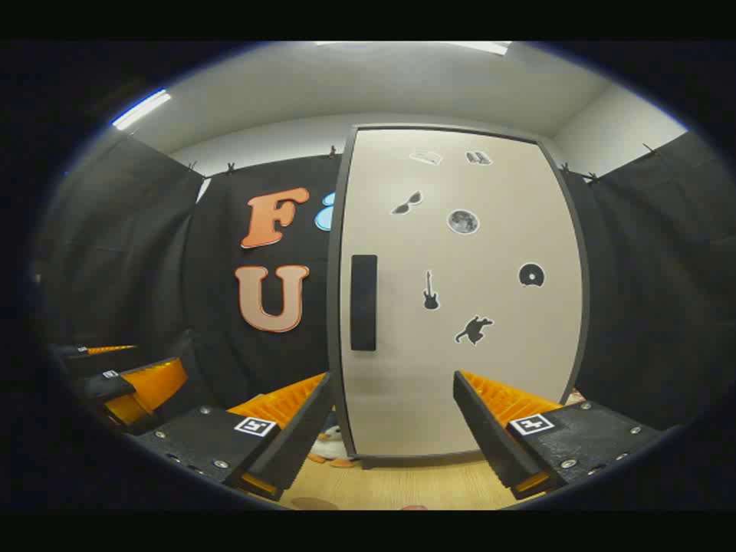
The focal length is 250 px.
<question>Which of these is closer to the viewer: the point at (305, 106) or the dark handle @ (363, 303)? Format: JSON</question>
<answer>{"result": "dark handle @ (363, 303)"}</answer>
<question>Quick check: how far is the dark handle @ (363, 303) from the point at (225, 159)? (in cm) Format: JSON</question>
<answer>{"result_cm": 208.2}</answer>
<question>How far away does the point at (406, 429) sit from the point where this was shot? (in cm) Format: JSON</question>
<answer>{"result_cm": 32.0}</answer>
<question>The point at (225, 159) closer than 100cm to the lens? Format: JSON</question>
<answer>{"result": false}</answer>
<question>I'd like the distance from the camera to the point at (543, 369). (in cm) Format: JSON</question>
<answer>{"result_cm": 29.0}</answer>
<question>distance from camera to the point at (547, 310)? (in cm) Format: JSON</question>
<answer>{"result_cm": 29.9}</answer>
